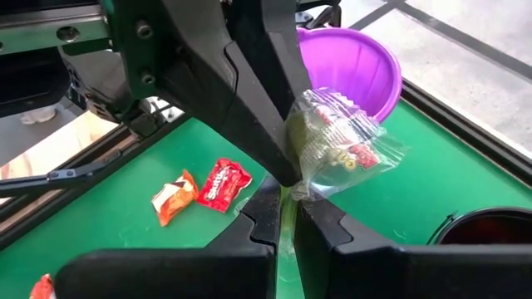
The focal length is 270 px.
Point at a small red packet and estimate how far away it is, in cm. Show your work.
Pixel: (229, 178)
Edge pixels: (212, 208), (238, 164)
Apparent span = √((238 − 212)² + (208 − 164)²) = 51 px
Physical span ≈ 7.7 cm
Depth = focal length × physical span / apparent span = 270 × 7.7 / 51 = 40.8 cm
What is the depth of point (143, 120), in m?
0.452
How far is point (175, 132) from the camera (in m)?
0.496
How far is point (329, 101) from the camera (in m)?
0.096
